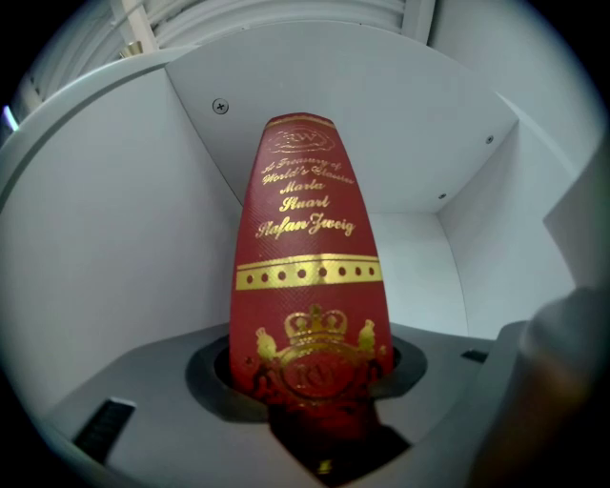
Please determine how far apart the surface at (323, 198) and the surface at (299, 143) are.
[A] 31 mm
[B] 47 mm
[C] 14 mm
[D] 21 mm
B
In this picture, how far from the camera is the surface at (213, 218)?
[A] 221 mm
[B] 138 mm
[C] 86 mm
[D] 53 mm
B
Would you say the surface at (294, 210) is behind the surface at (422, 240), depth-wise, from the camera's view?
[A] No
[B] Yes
A
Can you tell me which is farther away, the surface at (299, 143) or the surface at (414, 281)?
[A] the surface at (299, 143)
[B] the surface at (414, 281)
B
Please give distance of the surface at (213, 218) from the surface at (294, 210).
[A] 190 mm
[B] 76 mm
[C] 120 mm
C
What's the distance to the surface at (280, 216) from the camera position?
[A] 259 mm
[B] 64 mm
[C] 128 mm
B
